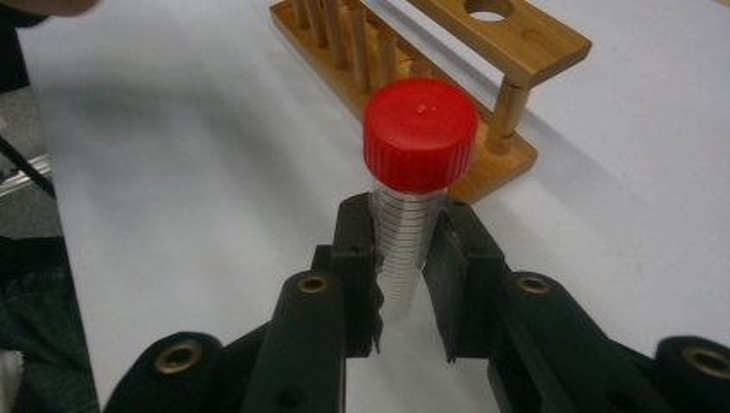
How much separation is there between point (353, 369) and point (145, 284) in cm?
12.1

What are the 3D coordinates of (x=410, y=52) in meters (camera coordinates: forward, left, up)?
(0.271, -0.034, 0.111)

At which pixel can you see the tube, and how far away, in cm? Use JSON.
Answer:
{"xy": [402, 250], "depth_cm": 8.7}

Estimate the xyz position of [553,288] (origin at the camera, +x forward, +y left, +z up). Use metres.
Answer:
(0.070, -0.035, -0.015)

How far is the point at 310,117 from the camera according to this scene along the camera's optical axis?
0.264 m

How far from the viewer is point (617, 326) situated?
17.6 cm

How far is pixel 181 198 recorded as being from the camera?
23.1 cm

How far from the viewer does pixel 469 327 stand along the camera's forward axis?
0.078m

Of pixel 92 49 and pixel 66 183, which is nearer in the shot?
pixel 66 183

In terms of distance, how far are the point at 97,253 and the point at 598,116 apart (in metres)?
0.323

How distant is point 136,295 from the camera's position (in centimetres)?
19.8

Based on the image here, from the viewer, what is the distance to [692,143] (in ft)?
0.757

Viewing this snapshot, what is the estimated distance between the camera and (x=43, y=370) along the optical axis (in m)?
0.244

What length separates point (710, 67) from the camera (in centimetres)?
26.5

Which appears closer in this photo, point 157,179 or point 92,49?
point 157,179

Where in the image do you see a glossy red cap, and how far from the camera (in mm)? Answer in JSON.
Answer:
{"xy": [420, 133], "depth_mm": 56}

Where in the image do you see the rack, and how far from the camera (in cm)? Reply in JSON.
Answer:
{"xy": [517, 164], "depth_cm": 21.2}

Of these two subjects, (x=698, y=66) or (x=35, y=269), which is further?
(x=35, y=269)

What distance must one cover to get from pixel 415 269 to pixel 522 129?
7.36 inches

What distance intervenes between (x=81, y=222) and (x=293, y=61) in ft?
0.613
